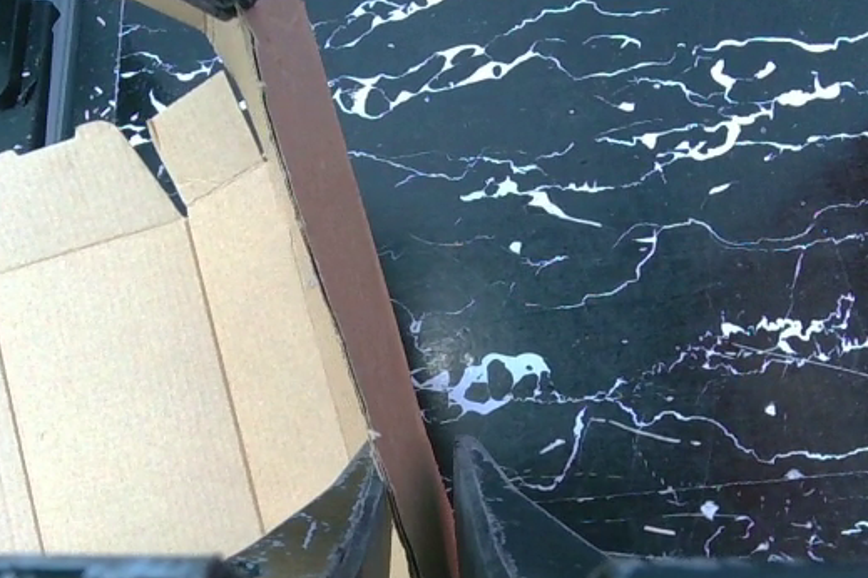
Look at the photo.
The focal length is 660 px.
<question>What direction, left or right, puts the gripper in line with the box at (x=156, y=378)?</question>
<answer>The side of the gripper that the box is on is the left.</answer>
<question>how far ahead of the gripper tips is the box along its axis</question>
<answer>The approach-axis offset between the TCP and the box is 9.6 cm.</answer>
